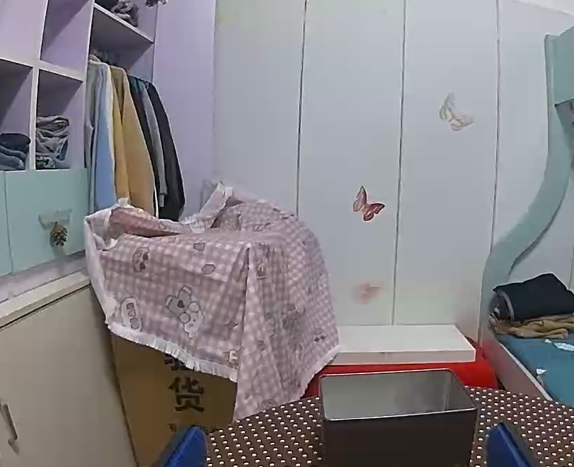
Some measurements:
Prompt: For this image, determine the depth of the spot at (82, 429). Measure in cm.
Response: About 95.5cm.

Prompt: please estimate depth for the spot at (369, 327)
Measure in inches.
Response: The depth is 69.2in.

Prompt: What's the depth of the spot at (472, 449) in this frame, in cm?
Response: About 38.0cm.

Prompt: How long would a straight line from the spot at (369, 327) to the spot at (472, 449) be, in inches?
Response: Close to 54.9in.

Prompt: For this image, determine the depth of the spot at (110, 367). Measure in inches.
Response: It's 44.7in away.

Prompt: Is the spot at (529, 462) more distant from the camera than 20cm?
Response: Nope

